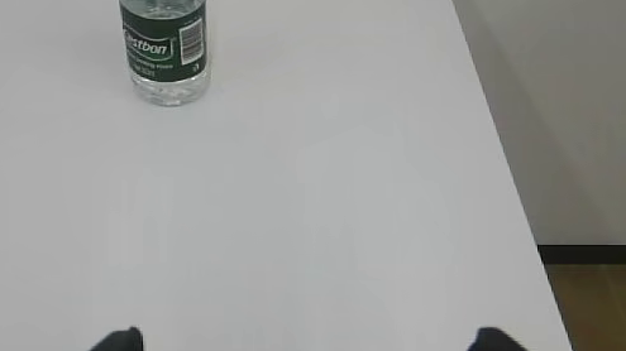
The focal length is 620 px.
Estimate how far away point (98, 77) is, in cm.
46.5
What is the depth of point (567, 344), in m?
0.37
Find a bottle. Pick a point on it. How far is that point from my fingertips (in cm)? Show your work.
Where the fingertips would meet: at (302, 349), depth ~ 12.1 cm
Bottle: at (162, 23), depth ~ 39.3 cm
Forward = object depth - fingertip depth = 39.3 - 12.1 = 27.2 cm
Right of the fingertips ~ -9.1 cm
Down from the fingertips ~ -15.0 cm
Straight-line distance = sqrt(forward**2 + right**2 + down**2) = sqrt(27.2**2 + (-9.1)**2 + (-15.0)**2) = 32.4 cm
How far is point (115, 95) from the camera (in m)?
0.46
